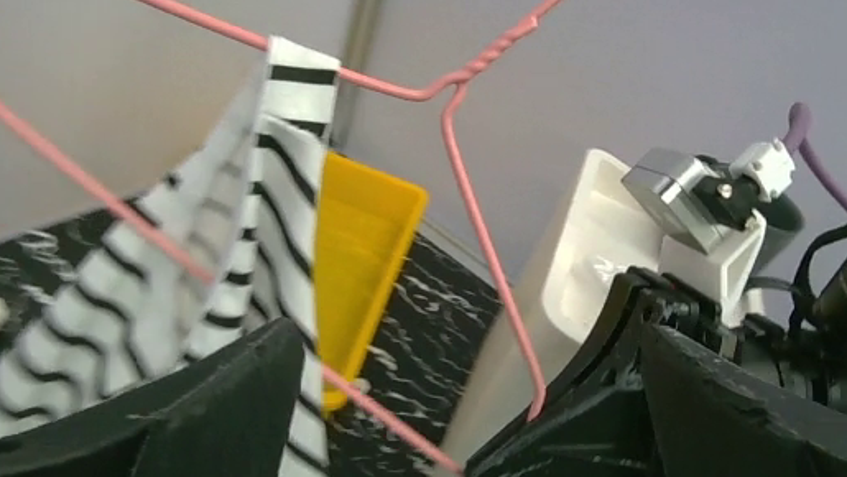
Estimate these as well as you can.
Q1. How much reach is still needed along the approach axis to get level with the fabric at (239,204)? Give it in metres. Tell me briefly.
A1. Around 0.099 m to go.

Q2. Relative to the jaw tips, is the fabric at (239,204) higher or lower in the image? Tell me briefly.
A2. In the image, the fabric at (239,204) appears higher than the jaw tips.

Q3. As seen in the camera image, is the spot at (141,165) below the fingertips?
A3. No.

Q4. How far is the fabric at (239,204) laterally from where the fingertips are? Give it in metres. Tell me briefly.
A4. Just about 0.095 m left.

